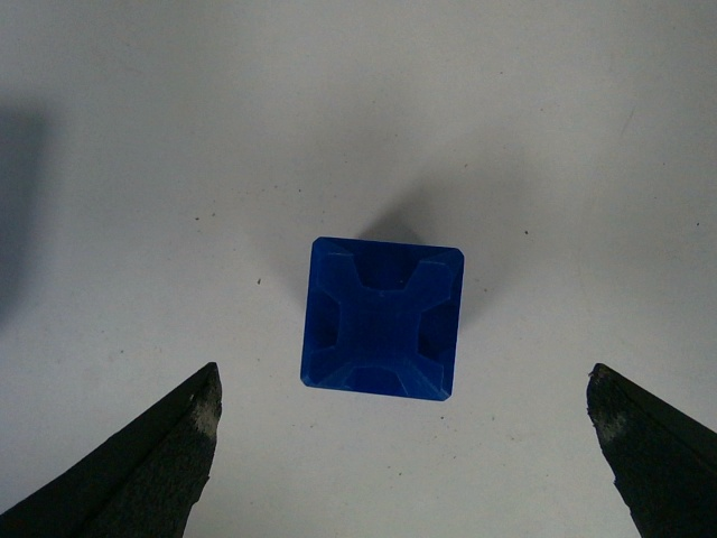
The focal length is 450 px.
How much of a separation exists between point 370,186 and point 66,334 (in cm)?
15.7

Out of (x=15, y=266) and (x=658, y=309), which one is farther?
(x=15, y=266)

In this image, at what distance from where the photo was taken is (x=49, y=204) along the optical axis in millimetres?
208

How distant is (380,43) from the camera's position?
0.197 metres

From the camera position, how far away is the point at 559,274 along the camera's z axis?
7.52 inches

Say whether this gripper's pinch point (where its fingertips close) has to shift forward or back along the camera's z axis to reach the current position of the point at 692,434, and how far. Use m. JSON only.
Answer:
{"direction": "back", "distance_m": 0.024}

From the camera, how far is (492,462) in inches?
7.55

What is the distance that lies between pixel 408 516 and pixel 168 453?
15.0cm

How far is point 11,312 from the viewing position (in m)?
0.209

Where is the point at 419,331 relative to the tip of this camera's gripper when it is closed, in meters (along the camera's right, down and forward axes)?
(0.007, -0.009, 0.008)

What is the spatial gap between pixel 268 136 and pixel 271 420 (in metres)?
0.128

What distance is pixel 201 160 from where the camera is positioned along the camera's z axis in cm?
20.3

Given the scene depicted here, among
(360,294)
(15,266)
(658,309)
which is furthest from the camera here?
(15,266)

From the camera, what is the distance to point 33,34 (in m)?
0.210

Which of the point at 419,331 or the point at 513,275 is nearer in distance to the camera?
the point at 419,331

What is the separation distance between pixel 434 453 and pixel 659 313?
11.3cm

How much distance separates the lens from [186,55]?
0.204m

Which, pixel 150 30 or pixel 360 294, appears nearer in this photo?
pixel 360 294

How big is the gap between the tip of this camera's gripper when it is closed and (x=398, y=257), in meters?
0.037

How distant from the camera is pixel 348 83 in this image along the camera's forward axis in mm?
198

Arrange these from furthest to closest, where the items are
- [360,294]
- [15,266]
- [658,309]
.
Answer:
1. [15,266]
2. [658,309]
3. [360,294]

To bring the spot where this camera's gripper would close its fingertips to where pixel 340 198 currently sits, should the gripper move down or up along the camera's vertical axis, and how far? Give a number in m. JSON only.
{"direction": "up", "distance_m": 0.056}

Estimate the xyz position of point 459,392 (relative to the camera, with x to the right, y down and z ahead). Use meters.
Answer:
(0.044, 0.051, 0.193)

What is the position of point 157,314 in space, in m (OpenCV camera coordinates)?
(-0.092, 0.018, 0.204)

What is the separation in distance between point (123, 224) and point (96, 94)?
0.063 metres

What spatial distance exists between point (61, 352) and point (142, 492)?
0.173 meters

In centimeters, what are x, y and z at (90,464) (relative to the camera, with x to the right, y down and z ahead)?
(-4.1, 2.9, 6.7)
